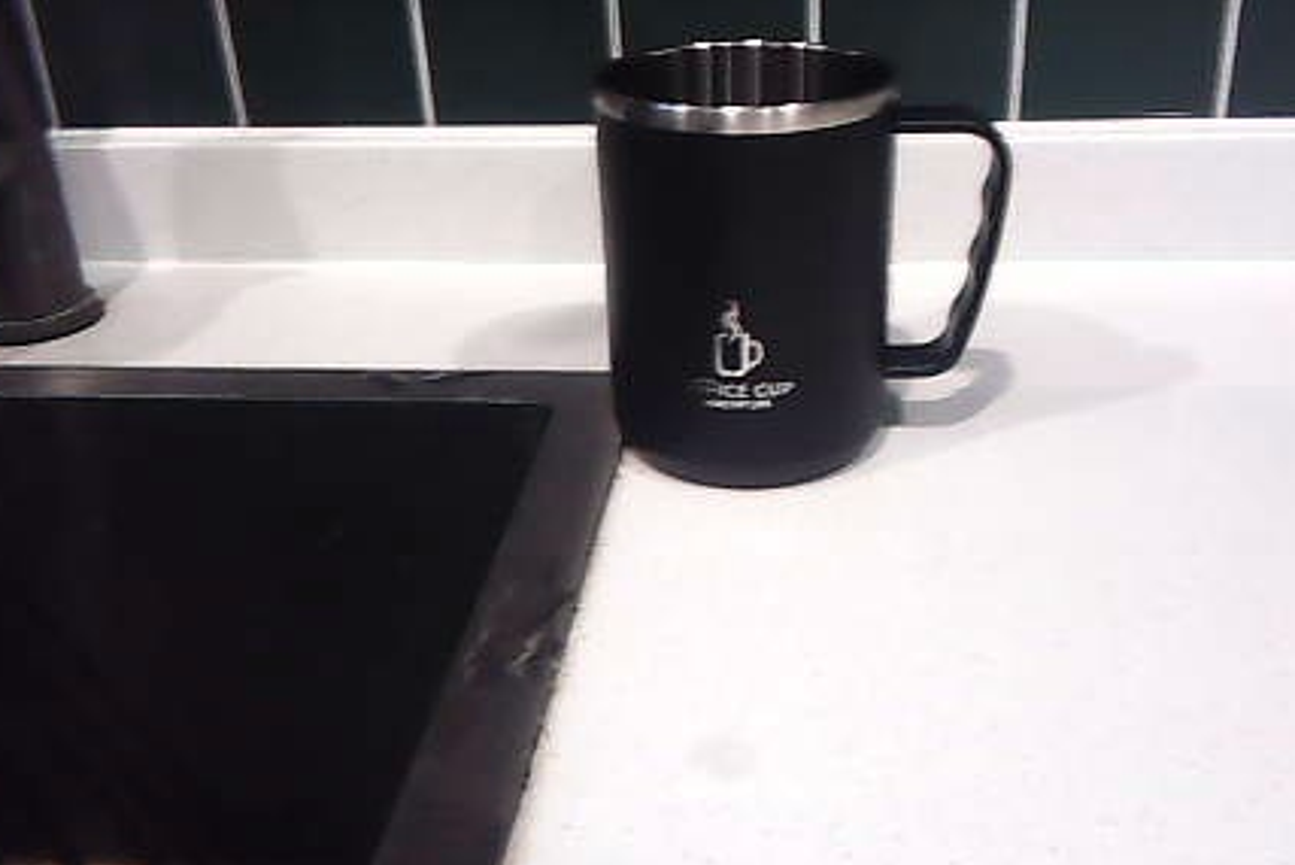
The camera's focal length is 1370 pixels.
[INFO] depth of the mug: 35.6 cm
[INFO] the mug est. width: 11.6 cm
